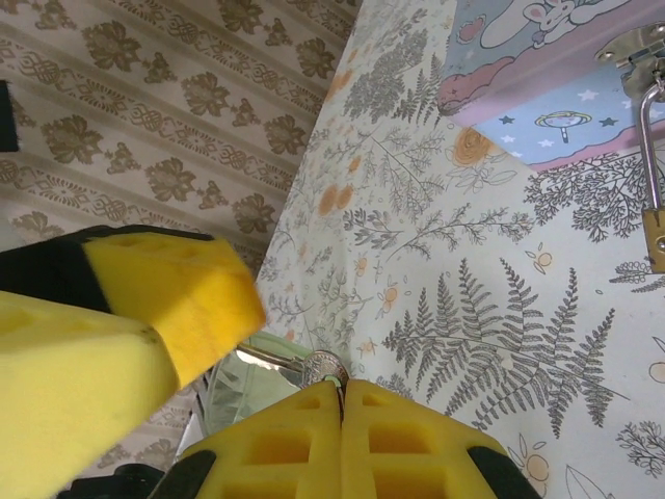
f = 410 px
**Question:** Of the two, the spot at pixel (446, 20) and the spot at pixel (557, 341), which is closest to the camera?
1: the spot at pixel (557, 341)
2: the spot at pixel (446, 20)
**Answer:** 1

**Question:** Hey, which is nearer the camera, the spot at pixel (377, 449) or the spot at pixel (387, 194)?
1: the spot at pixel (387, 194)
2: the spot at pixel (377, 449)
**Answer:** 2

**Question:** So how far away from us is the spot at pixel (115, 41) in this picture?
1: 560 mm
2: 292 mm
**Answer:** 1

